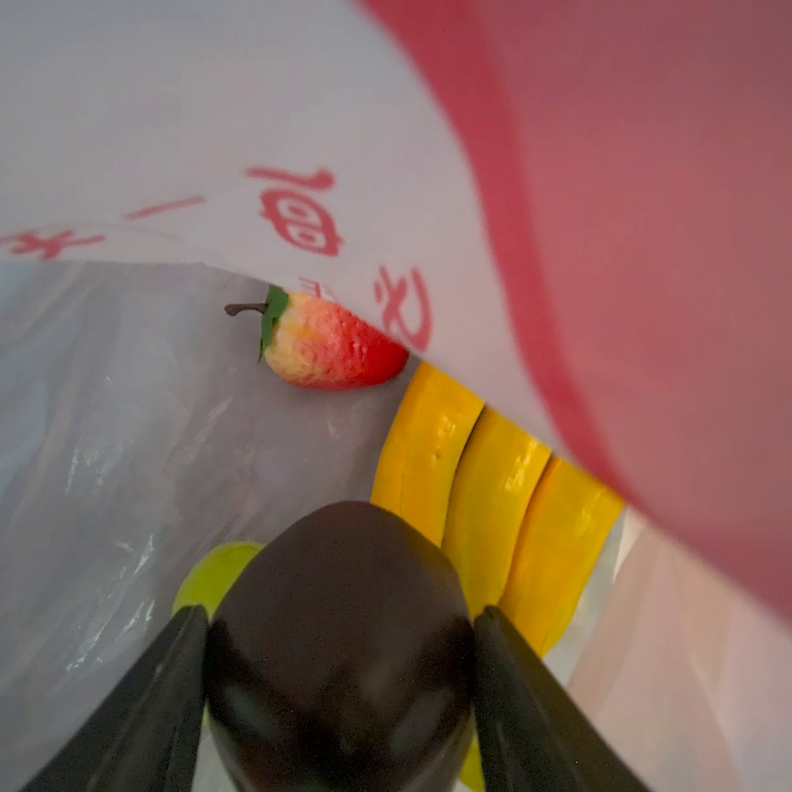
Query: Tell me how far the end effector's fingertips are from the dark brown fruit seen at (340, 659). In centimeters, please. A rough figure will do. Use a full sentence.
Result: The separation between the fingertips and the dark brown fruit seen at (340, 659) measures 2 centimeters.
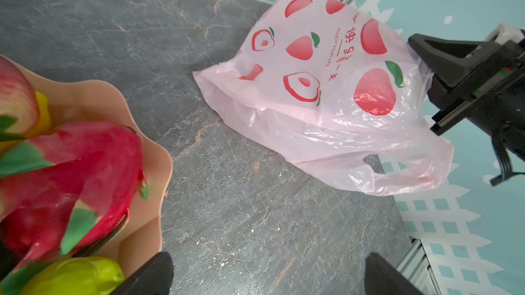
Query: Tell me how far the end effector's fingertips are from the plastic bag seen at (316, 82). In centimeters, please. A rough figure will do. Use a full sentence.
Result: The separation between the fingertips and the plastic bag seen at (316, 82) measures 22 centimeters.
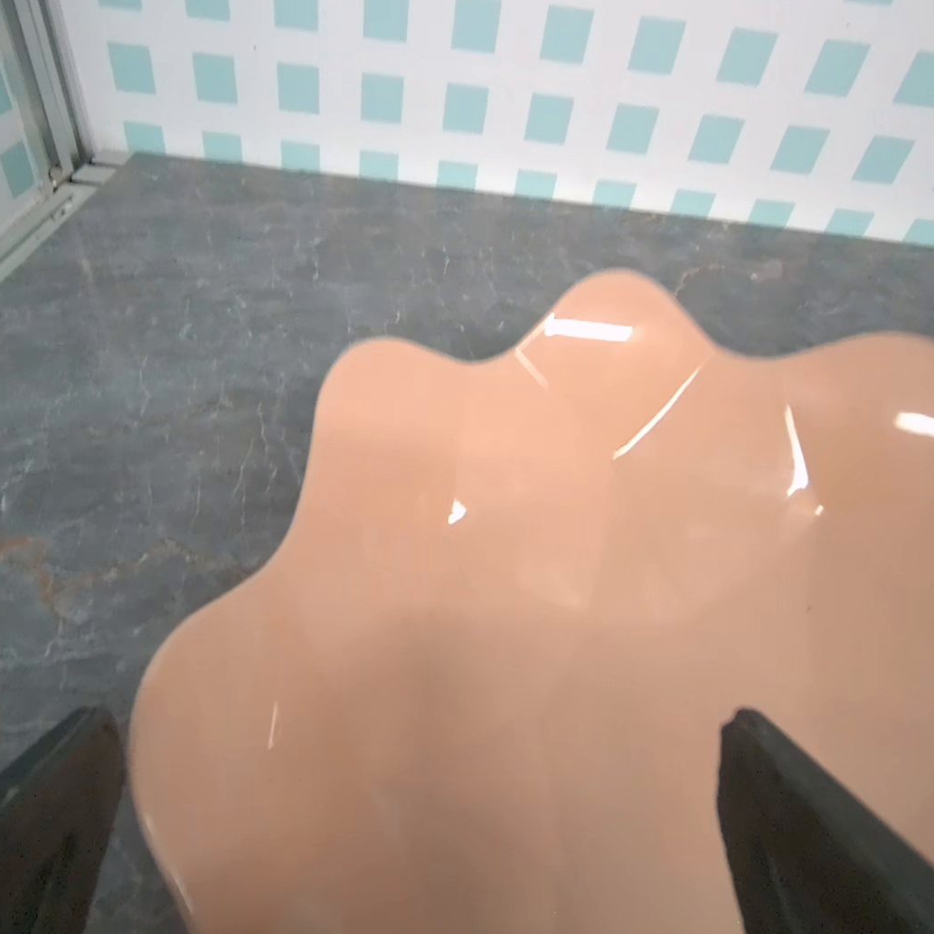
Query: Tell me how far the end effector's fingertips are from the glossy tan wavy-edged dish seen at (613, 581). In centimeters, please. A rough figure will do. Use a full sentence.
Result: The separation between the fingertips and the glossy tan wavy-edged dish seen at (613, 581) measures 13 centimeters.
